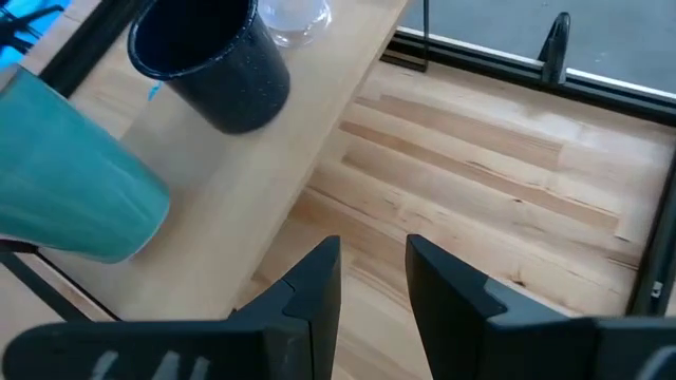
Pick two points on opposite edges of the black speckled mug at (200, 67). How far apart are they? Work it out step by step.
Physical size ~ 11.0 cm
Edge pixels: (134, 67), (284, 67)
Size in the image = 284 - 134 = 150 px
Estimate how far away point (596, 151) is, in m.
0.38
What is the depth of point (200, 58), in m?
0.30
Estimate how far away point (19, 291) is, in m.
0.47
